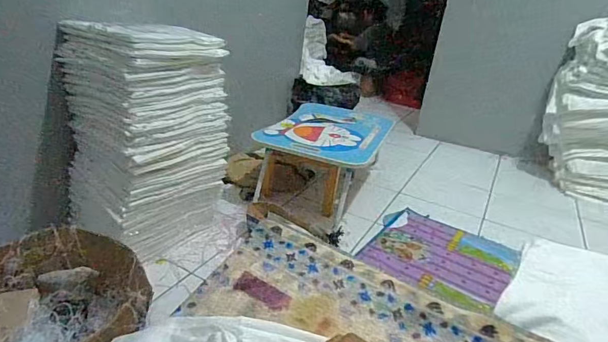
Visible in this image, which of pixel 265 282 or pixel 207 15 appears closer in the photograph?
pixel 265 282

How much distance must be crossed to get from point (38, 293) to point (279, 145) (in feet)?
2.76

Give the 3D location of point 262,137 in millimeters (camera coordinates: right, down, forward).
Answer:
(-151, -116, 1380)

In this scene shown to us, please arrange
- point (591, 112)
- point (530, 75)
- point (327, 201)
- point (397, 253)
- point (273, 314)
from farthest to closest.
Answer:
point (530, 75)
point (591, 112)
point (327, 201)
point (397, 253)
point (273, 314)

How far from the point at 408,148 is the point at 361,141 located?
82.6cm

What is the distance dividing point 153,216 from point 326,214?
644mm

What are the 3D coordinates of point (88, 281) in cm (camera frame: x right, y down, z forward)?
(-36.4, 18.6, 65.0)

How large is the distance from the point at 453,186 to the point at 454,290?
0.79m

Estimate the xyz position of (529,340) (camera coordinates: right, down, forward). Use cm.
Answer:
(24.7, 18.8, 50.9)

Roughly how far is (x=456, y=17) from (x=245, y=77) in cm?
133.0

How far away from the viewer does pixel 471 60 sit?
2.53 m

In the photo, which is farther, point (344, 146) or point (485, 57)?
point (485, 57)

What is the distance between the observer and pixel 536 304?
81.5cm

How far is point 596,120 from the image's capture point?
187.4 centimetres

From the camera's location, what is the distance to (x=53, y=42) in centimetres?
90.0

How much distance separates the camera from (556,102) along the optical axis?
1.96 m

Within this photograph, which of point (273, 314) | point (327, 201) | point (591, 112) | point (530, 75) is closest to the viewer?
point (273, 314)

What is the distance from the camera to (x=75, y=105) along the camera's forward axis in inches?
38.78

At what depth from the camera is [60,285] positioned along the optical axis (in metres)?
0.63

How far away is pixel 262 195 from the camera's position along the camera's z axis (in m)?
1.43

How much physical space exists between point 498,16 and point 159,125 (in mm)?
2126

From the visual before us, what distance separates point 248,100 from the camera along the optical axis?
1.91 meters

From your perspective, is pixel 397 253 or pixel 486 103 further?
pixel 486 103
